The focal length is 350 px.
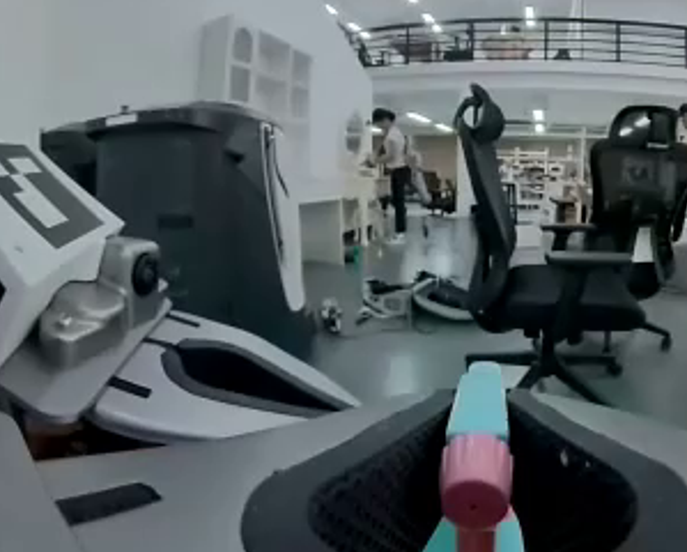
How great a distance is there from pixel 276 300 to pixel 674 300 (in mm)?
2386

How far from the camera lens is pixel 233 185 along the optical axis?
3.626ft

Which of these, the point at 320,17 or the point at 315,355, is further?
the point at 320,17

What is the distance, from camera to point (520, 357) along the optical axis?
121.2 centimetres

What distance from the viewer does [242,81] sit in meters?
2.301

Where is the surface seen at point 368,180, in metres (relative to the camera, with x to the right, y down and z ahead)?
(0.242, -1.033, 3.761)

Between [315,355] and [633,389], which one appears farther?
[315,355]

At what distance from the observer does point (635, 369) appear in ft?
3.708

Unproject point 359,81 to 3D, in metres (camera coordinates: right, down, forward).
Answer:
(0.068, -2.312, 3.887)

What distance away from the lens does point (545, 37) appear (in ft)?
13.332

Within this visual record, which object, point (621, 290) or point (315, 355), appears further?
point (315, 355)

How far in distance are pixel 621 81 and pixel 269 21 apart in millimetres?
4838

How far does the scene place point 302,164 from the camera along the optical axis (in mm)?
2968

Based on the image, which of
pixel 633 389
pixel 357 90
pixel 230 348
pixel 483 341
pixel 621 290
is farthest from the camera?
pixel 357 90

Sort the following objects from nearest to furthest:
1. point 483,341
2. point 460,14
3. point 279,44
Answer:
point 483,341 < point 279,44 < point 460,14

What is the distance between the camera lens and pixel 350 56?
3610mm

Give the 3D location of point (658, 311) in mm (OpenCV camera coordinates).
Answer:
(1853, 295, 1536)

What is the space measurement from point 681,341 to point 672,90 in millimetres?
4716

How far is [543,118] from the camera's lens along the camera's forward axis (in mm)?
4747

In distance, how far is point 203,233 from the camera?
1.077 meters

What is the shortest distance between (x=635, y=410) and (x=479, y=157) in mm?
1075

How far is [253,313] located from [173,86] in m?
1.738

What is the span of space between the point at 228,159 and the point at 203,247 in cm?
26.7
